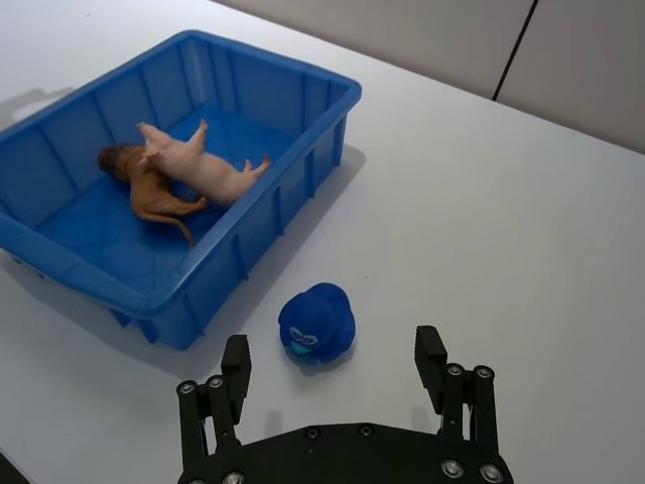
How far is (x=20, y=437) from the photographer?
0.691ft

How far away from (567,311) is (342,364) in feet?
0.55

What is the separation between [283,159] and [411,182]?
0.14 metres

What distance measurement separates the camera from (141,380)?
0.23 metres

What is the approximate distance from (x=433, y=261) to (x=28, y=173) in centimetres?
29.2

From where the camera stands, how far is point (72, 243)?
285mm

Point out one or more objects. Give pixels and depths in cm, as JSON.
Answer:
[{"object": "brown animal doll", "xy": [147, 186], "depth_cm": 28.1}, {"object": "pink pig-like doll", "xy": [201, 166], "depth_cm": 27.9}, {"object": "bright blue rectangular plastic box", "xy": [332, 95], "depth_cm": 32.4}, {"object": "small round blue doll", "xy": [316, 324], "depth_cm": 22.1}]

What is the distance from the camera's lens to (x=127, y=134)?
32.9cm

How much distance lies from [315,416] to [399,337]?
0.241 feet

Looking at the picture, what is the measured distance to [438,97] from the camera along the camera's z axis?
17.16 inches

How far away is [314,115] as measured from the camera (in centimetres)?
34.5

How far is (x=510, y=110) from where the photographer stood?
16.72 inches

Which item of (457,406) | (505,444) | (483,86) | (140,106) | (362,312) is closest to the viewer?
(457,406)

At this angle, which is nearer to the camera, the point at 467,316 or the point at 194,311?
the point at 194,311

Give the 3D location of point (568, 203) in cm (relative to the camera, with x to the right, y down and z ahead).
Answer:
(21.7, -3.5, 34.4)

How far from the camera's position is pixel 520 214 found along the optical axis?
0.33m

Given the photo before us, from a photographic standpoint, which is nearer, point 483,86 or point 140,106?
point 140,106

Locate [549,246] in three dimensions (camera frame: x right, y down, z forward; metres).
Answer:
(0.182, 0.003, 0.312)
